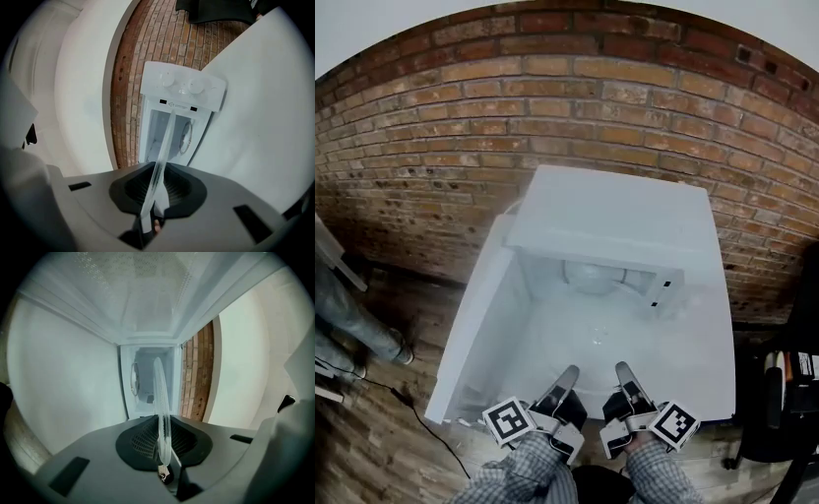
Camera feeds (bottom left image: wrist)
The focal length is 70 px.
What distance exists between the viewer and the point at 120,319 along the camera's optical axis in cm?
12.8

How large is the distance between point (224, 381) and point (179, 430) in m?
0.730

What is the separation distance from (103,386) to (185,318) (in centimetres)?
29.1

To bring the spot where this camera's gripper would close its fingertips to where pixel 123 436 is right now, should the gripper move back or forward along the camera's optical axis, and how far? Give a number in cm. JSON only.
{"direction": "back", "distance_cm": 6.0}

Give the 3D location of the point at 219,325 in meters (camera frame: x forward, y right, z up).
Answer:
(0.428, 0.497, 0.424)

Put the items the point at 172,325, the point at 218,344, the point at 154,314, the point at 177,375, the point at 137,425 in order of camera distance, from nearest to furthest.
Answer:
the point at 137,425 → the point at 154,314 → the point at 172,325 → the point at 177,375 → the point at 218,344

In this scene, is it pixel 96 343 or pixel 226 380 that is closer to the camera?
pixel 96 343

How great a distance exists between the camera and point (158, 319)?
0.449 ft

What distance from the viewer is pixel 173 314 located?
11.9 cm

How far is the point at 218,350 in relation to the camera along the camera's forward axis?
0.488 metres

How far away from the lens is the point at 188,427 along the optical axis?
66mm

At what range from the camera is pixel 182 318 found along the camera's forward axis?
0.411ft

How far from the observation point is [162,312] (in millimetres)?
115

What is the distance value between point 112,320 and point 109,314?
2.2 cm

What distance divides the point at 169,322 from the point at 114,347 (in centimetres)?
23.1

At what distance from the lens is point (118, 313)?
0.108 m

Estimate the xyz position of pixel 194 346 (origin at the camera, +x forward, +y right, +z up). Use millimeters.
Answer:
(591, 316, 272)

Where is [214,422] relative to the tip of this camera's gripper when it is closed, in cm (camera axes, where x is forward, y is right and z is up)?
(52.5, 61.1, -46.0)

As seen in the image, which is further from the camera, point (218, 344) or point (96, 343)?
point (218, 344)

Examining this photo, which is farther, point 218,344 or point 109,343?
point 218,344

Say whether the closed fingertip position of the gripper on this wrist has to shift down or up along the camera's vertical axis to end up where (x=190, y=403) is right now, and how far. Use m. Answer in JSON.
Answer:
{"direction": "down", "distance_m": 0.214}

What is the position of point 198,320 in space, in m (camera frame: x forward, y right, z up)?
(0.119, 0.080, 0.116)

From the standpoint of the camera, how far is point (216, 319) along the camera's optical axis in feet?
1.475

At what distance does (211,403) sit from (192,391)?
20.8 centimetres

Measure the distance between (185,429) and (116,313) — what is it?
0.214 meters

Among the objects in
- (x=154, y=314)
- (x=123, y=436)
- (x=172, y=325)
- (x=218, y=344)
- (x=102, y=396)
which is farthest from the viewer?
(x=218, y=344)

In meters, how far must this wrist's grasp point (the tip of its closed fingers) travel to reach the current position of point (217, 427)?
0.076
